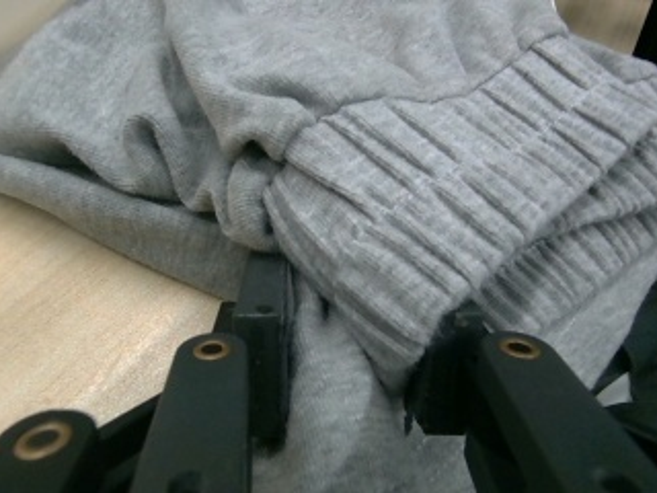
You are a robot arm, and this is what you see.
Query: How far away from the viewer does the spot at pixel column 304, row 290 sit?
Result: It's about 0.090 metres away.
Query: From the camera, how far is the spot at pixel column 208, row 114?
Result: I'd say 0.097 metres.
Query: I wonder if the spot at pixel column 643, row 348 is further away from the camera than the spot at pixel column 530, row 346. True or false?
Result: True.
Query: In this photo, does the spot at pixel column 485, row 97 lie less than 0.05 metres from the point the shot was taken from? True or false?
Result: False.
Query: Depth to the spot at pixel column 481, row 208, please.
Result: About 0.087 metres.
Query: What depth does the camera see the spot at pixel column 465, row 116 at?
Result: 0.098 metres from the camera.
